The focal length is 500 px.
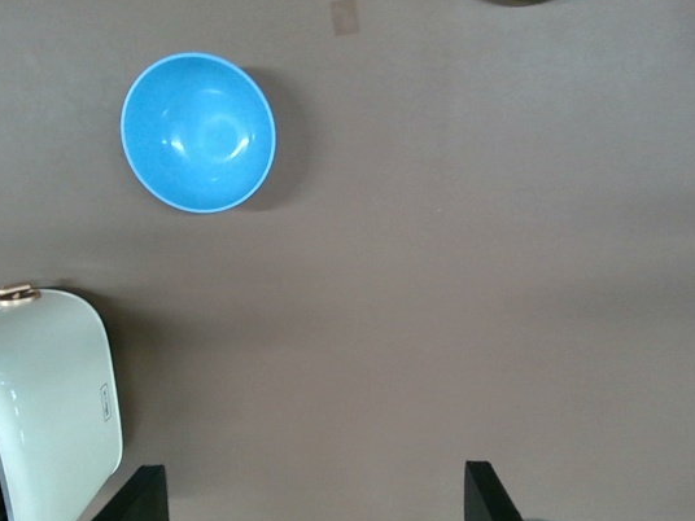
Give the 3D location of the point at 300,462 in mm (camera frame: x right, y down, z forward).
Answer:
(-57, 242, 592)

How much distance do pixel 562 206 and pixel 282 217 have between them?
0.287 meters

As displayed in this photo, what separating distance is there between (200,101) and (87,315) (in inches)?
9.75

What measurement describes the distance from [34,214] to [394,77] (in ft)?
1.286

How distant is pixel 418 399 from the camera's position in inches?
22.40

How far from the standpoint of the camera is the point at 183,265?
0.533m

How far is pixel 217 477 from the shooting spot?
598 mm

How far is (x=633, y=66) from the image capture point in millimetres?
481

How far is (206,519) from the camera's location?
24.17 inches

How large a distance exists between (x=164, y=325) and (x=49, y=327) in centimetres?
11.4

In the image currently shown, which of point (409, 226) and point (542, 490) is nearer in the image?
point (409, 226)

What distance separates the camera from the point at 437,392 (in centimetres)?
56.6

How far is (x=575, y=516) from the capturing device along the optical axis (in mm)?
608

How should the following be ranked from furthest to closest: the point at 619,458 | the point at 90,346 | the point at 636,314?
the point at 619,458 > the point at 636,314 > the point at 90,346

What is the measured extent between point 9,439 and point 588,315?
561 millimetres

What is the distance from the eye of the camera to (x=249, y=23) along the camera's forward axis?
475mm

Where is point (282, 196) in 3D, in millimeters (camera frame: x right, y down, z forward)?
(-66, -65, 514)

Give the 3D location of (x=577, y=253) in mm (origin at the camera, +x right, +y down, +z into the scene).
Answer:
(242, -7, 525)

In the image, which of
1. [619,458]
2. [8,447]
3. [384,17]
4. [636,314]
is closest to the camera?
[8,447]

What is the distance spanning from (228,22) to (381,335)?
0.345m

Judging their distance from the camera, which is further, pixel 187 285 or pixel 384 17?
pixel 187 285

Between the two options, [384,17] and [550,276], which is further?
[550,276]

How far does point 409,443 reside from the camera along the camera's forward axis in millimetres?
584
